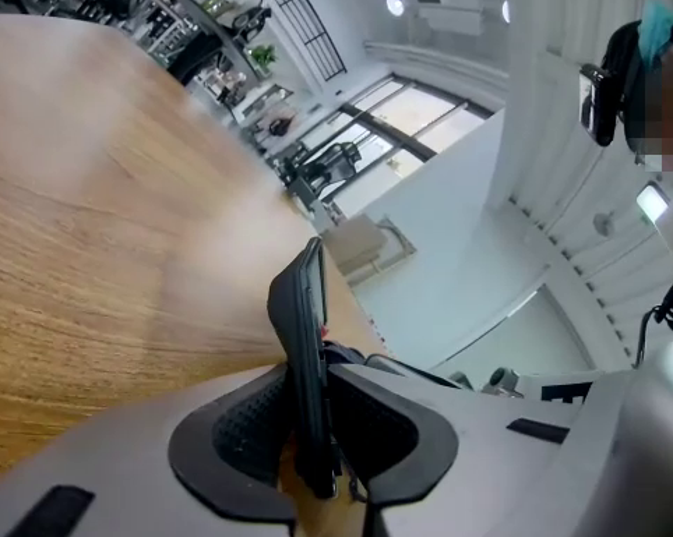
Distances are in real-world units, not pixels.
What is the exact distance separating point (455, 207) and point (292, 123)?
3.98m

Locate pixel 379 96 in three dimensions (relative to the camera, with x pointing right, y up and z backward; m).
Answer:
(1.161, 4.146, -4.318)

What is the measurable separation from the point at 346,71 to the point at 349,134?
2.66 m

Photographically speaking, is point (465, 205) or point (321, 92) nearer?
point (465, 205)

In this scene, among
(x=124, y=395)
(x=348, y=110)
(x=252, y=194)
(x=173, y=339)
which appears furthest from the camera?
(x=348, y=110)

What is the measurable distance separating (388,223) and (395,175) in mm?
1219

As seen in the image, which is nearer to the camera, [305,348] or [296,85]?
[305,348]

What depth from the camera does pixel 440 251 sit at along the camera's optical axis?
8.708ft

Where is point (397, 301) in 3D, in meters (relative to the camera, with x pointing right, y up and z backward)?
(0.764, -0.419, -2.650)

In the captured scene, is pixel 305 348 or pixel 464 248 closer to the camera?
pixel 305 348

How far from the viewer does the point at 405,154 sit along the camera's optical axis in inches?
143.42

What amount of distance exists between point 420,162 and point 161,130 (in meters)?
4.10

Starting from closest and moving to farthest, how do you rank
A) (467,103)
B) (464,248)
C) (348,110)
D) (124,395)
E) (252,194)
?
(124,395)
(252,194)
(464,248)
(467,103)
(348,110)

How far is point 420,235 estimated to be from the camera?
280.6 cm

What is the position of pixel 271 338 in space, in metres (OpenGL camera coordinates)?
(-0.056, -0.062, -0.176)

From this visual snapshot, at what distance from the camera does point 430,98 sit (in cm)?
381.1

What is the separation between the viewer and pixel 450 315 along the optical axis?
7.900 feet

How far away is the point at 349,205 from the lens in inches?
147.14

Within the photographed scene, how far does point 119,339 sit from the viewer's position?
6.3 cm

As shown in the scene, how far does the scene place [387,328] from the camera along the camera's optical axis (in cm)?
258.3

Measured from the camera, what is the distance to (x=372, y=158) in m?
3.87

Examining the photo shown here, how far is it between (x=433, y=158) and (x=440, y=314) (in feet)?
7.81

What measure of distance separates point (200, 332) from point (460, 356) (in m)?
2.92
